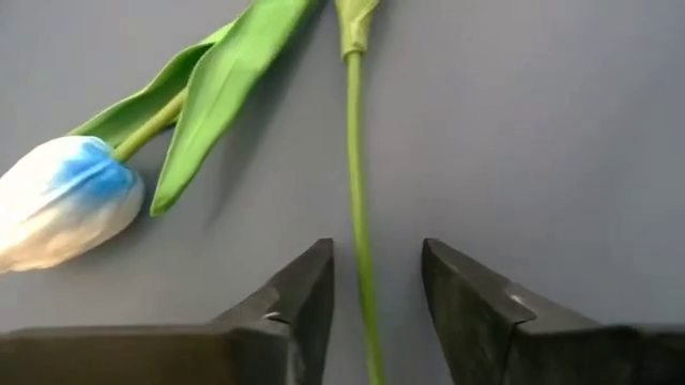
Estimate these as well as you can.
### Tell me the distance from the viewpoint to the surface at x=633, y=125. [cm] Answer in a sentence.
The camera sees the surface at x=633, y=125 at a depth of 12.0cm.

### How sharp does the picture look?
Somewhat soft and slightly blurry.

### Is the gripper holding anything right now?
No, its jaws are open with a thin green stem lying between them.

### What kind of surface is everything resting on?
Everything is resting on a plain, smooth grey surface.

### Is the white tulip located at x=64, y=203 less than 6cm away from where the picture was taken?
no

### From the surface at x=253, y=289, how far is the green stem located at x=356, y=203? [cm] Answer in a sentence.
The green stem located at x=356, y=203 lies at a distance from the surface at x=253, y=289 of about 4.6cm.

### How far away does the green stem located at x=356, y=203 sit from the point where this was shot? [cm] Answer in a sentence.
As far as I can tell, the green stem located at x=356, y=203 is 11.6cm from the camera.

